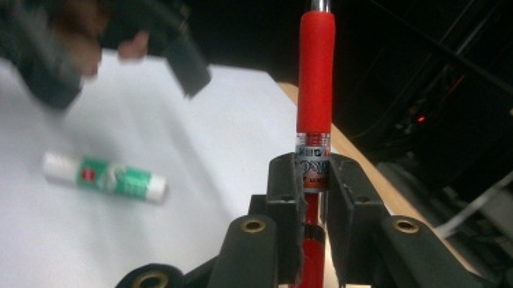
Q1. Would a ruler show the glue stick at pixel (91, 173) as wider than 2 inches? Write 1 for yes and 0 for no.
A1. 0

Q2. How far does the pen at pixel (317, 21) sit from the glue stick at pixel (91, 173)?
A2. 9.4 inches

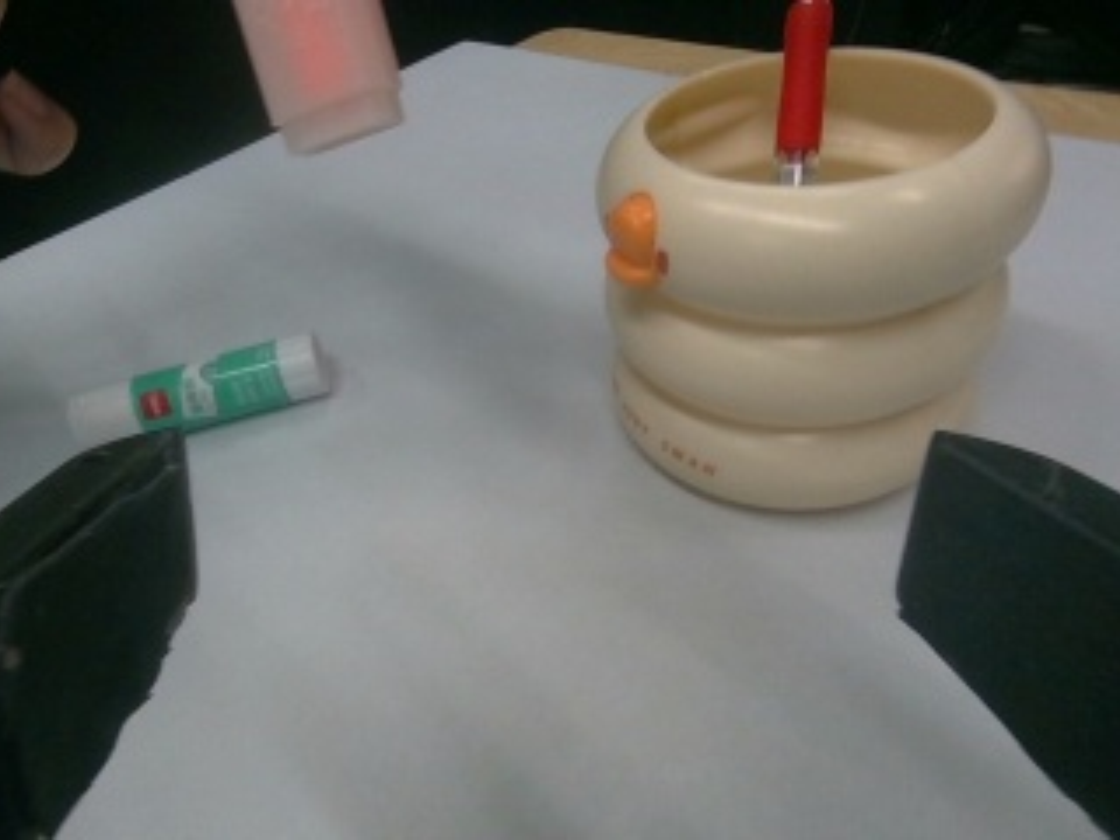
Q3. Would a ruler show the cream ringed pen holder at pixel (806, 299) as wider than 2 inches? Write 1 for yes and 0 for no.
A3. 1

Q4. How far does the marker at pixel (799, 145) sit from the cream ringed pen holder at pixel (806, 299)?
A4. 2.5 inches

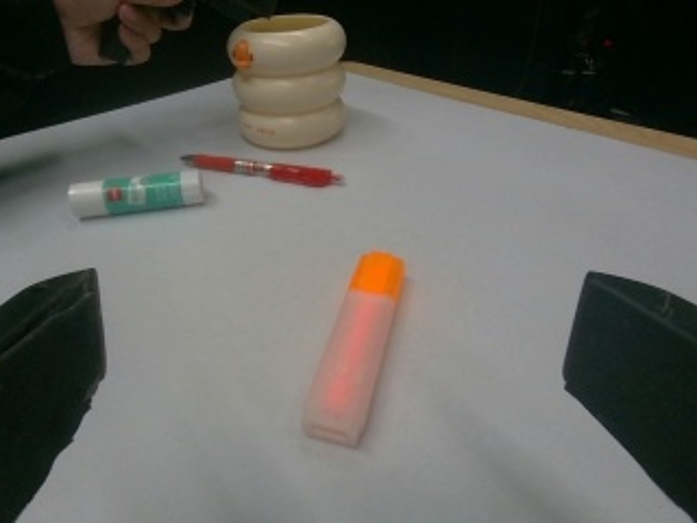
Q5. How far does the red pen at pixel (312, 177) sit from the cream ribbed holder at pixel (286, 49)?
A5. 4.1 inches

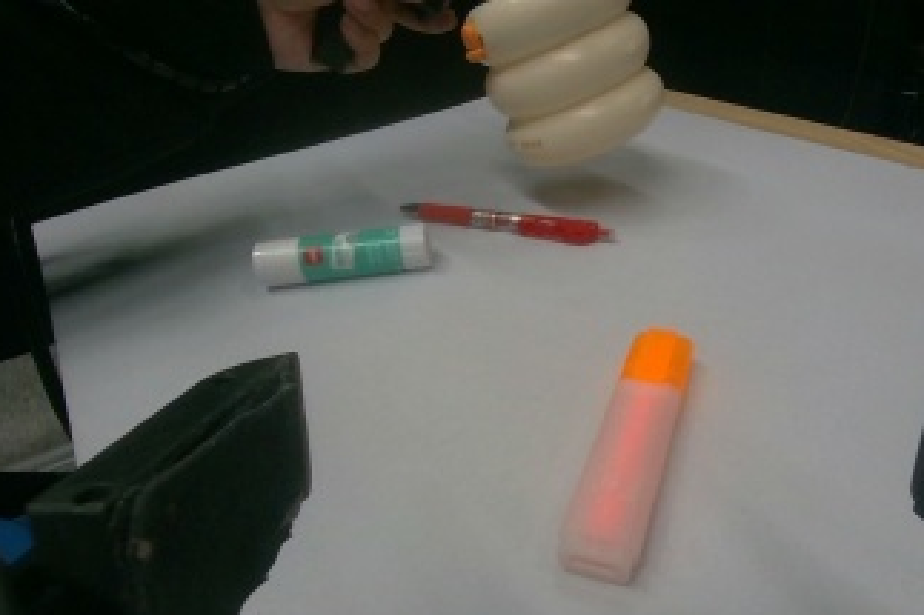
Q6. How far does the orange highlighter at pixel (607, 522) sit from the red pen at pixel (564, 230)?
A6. 8.5 inches

